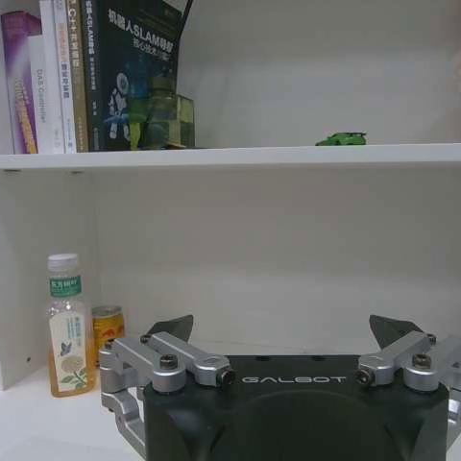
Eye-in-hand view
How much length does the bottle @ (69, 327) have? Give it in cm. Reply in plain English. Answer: The longest side of the bottle @ (69, 327) is approximately 20.6 cm.
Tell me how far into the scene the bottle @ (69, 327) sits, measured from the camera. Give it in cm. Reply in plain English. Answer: From where the picture was taken, the bottle @ (69, 327) is about 53.0 cm away.
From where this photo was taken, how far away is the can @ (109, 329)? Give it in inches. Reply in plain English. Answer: The estimated depth of the can @ (109, 329) from the camera is 24.3 in.
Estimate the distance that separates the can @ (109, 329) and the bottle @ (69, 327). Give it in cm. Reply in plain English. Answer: The direct distance between the can @ (109, 329) and the bottle @ (69, 327) works out to 9.2 cm.
